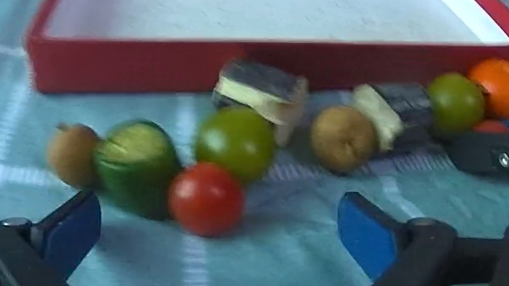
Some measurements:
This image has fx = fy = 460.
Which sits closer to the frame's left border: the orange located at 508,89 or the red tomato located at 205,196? the red tomato
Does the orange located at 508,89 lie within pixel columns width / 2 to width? yes
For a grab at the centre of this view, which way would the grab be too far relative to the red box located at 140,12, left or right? right
